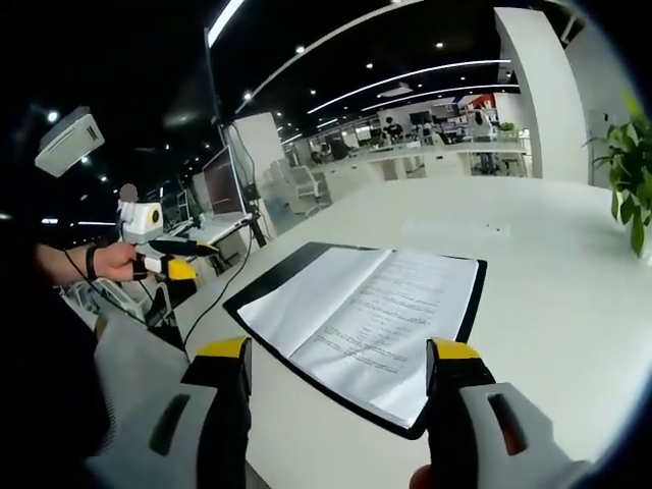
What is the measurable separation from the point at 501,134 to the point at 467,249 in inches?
181.86

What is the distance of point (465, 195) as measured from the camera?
644mm

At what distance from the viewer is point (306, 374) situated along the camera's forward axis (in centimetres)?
24.5

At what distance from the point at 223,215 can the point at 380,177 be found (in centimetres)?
249.0

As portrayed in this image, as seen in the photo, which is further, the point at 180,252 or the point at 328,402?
the point at 180,252

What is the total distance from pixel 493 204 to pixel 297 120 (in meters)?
5.184

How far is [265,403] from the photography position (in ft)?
0.695

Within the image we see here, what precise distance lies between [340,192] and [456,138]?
3.233 metres

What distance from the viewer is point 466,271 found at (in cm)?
31.7

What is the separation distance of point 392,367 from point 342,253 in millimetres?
336

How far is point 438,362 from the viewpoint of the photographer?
7.5 cm

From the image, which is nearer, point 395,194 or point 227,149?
point 227,149

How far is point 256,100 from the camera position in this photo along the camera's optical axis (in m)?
3.593

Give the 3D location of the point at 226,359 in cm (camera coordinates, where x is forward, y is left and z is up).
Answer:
(7.7, 4.7, -4.8)

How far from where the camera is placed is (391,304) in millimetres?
306

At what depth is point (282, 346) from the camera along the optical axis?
290mm

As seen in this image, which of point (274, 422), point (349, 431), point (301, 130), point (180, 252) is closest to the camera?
point (349, 431)

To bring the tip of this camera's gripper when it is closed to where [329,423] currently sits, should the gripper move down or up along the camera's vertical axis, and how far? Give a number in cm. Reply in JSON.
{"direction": "down", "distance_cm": 12.5}

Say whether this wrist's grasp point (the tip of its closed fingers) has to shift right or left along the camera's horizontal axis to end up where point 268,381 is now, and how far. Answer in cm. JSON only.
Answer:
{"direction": "left", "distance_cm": 9.4}

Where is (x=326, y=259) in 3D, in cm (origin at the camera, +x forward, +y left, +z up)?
(52.0, 1.8, -2.4)

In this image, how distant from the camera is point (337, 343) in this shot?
26.8 cm

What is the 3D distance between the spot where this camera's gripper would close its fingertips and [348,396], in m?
0.120

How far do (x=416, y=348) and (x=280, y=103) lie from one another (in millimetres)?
5376

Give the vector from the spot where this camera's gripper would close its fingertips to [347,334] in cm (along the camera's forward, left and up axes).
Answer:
(15.3, -1.5, -5.5)

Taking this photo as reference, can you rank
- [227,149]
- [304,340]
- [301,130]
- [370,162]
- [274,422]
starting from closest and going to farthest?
[274,422] → [304,340] → [227,149] → [370,162] → [301,130]

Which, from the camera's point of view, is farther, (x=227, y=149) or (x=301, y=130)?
(x=301, y=130)

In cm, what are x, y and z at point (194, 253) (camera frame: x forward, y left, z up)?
(34.7, 26.5, -0.7)
